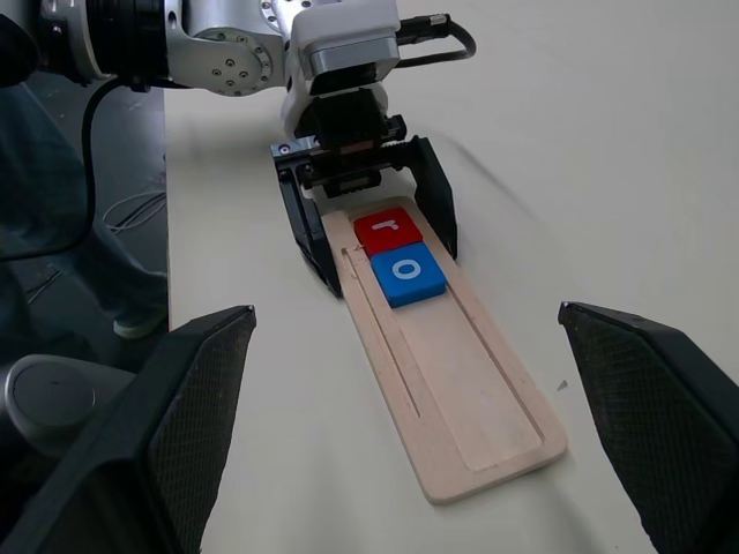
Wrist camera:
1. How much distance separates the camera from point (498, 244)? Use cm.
around 26.5 centimeters
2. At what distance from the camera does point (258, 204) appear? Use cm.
around 30.0 centimeters
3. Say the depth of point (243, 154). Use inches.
around 13.4 inches
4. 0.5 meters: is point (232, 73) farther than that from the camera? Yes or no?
no
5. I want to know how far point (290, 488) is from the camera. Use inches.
around 7.0 inches
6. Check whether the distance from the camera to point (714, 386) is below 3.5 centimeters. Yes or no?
no
